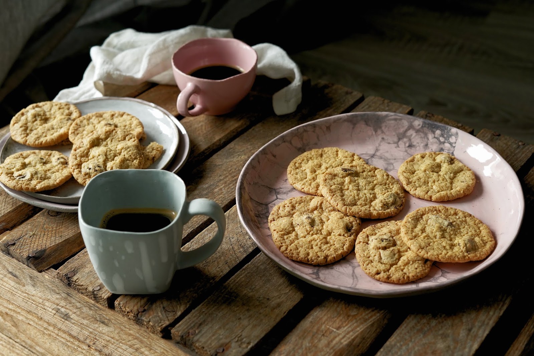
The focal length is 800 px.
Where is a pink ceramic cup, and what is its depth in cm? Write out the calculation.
Location: (212, 87)
Endpoints: (176, 101), (252, 48)
Size in the image = √((252 − 176)² + (101 − 48)²) = 93 px
Physical size ≈ 10.0 cm
Depth = focal length × physical size / size in the image = 800 × 10.0 / 93 = 86.0 cm
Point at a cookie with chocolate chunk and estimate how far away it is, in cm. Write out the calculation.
Location: (312, 230)
Endpoints: (268, 219), (355, 240)
Size in the image = √((355 − 268)² + (240 − 219)²) = 89 px
Physical size ≈ 7.8 cm
Depth = focal length × physical size / size in the image = 800 × 7.8 / 89 = 70.1 cm
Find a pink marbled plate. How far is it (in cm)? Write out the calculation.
Location: (385, 155)
Endpoints: (237, 187), (522, 195)
Size in the image = √((522 − 237)² + (195 − 187)²) = 285 px
Physical size ≈ 27.1 cm
Depth = focal length × physical size / size in the image = 800 × 27.1 / 285 = 76.1 cm
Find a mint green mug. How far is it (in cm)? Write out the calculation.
Location: (142, 216)
Endpoints: (78, 217), (220, 242)
Size in the image = √((220 − 78)² + (242 − 217)²) = 144 px
Physical size ≈ 11.8 cm
Depth = focal length × physical size / size in the image = 800 × 11.8 / 144 = 65.6 cm
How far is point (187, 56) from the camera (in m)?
0.888
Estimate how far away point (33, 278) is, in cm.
70.1
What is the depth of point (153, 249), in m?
0.628
